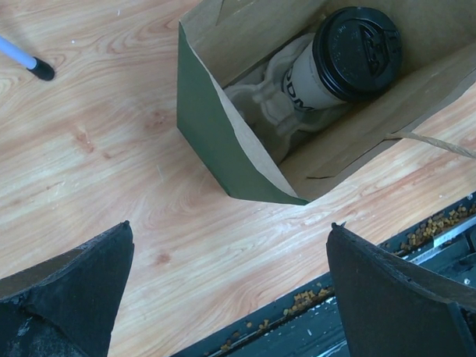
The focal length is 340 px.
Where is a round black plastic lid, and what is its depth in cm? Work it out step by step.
Position in the image: (357, 46)
Endpoints: (313, 54), (401, 54)
Span in the image = 401 - 313 = 88 px
Actual span ~ 8.6 cm
Distance from the camera = focal length * actual span / span in the image = 340 * 8.6 / 88 = 33.2 cm
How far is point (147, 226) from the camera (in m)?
0.414
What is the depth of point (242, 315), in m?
0.437
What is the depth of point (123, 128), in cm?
40.8
